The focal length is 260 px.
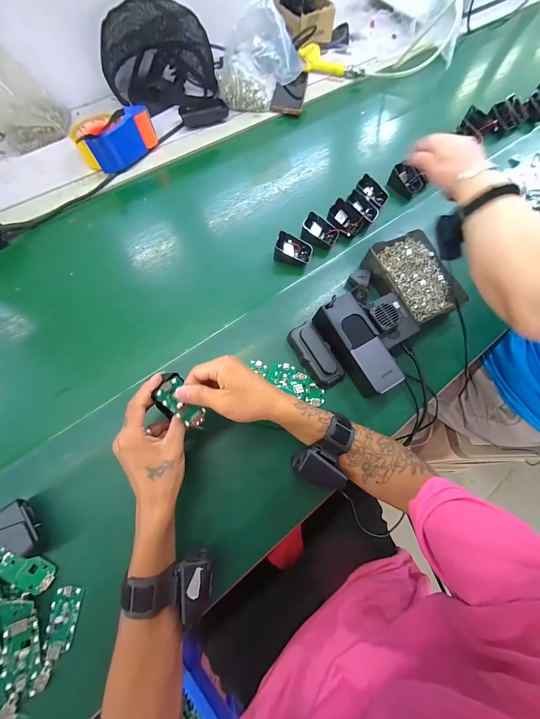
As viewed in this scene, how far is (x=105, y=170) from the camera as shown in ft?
1.769

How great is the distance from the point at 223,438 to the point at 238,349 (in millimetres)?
142

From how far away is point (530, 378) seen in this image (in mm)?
474

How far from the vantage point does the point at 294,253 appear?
0.488m

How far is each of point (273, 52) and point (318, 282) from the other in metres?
0.510

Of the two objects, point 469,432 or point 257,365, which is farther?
point 469,432

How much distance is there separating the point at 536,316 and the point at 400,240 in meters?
0.248

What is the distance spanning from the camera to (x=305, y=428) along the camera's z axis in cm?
31.9

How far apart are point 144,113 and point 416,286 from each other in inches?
24.83

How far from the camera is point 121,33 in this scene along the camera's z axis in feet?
1.733

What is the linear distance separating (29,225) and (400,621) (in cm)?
86.8

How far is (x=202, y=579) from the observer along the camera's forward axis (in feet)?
0.919

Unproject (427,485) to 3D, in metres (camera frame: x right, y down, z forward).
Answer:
(0.189, 0.152, 0.316)

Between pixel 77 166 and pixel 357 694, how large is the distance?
0.982m

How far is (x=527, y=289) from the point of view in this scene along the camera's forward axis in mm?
307

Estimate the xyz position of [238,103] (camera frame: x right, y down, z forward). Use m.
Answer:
(-0.075, -0.609, 0.625)

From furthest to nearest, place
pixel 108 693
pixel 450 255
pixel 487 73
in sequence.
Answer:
pixel 487 73
pixel 450 255
pixel 108 693

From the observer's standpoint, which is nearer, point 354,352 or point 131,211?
point 354,352

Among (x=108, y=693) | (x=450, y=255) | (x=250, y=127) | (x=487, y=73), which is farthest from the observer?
(x=487, y=73)

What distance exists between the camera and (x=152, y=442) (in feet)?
0.965

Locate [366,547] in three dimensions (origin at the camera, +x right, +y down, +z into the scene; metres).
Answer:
(0.171, 0.333, 0.464)

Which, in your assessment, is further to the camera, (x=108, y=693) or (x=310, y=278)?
(x=310, y=278)

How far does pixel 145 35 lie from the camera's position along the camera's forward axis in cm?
54.8
